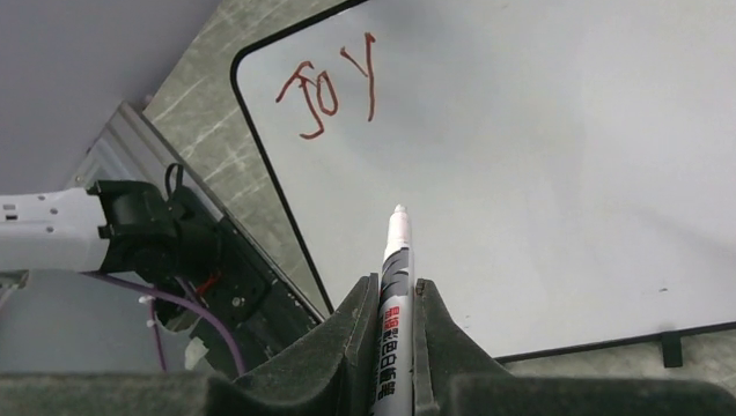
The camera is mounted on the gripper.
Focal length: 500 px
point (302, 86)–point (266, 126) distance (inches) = 1.8
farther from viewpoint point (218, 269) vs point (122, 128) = point (122, 128)
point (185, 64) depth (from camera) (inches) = 28.4
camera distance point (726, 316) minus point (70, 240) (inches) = -4.6
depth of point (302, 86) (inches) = 15.0
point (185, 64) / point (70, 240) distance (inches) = 14.1
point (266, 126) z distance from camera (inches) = 15.8
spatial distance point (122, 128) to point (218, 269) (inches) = 11.9
